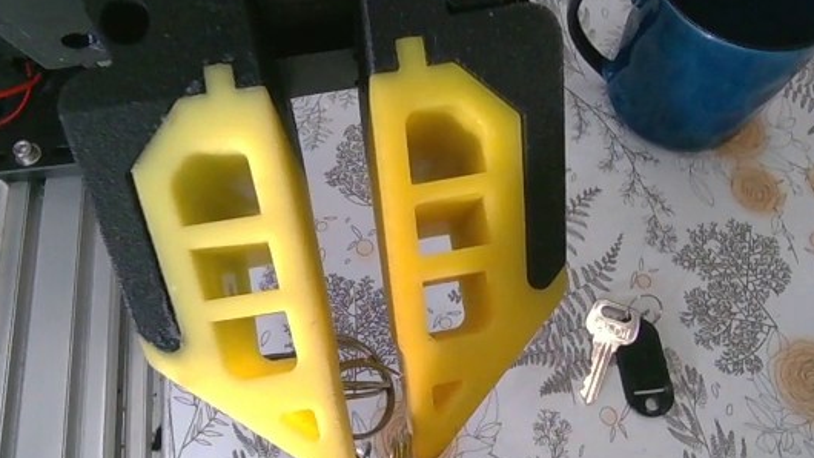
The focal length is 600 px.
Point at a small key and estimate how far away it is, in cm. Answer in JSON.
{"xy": [612, 323], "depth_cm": 29.3}
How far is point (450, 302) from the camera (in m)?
0.299
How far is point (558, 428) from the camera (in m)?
0.276
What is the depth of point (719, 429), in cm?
27.7
